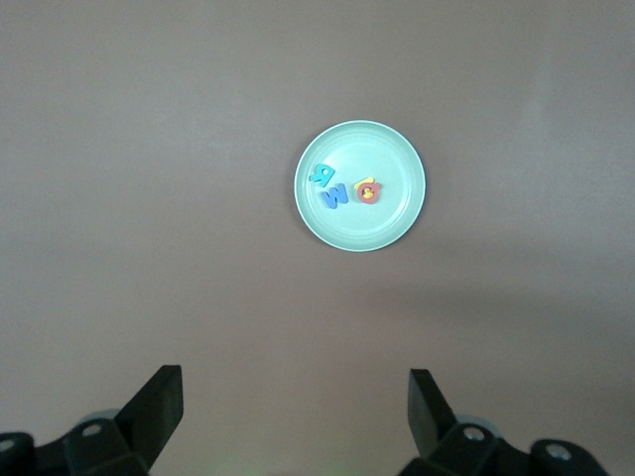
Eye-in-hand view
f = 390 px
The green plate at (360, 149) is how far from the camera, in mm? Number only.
602
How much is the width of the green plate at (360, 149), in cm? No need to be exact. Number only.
20
